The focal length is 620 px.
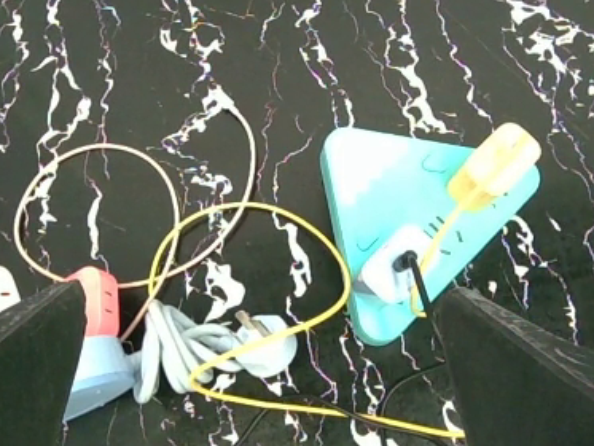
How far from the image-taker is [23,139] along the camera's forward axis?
19.03 inches

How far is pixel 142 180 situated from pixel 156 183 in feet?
0.04

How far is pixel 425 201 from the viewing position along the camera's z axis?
1.256 feet

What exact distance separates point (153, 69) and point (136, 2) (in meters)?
0.08

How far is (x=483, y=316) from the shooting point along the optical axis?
0.410ft

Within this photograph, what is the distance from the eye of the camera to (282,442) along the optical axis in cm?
37.7

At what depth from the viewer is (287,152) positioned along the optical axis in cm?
45.2

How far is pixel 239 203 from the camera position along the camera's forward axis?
44.0 cm

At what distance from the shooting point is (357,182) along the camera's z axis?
384 mm

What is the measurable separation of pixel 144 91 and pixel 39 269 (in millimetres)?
160

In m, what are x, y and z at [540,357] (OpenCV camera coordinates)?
(0.039, 0.021, 0.100)

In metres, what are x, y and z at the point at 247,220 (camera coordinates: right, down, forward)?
(-0.035, -0.002, 0.434)

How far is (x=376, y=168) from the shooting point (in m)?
0.39

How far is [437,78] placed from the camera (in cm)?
46.0

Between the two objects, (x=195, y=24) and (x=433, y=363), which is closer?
(x=433, y=363)

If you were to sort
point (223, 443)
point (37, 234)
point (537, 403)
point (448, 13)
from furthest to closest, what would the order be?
1. point (448, 13)
2. point (37, 234)
3. point (223, 443)
4. point (537, 403)

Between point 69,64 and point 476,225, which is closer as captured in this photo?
point 476,225

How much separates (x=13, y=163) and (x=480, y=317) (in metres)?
0.44

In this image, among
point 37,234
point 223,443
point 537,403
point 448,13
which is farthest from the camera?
point 448,13

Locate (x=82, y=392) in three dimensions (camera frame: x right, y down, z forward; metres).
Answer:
(-0.114, 0.090, 0.323)

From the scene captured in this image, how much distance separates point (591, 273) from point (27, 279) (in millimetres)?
379

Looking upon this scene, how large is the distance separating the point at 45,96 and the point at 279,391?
306 mm

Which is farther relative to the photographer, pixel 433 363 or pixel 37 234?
pixel 37 234
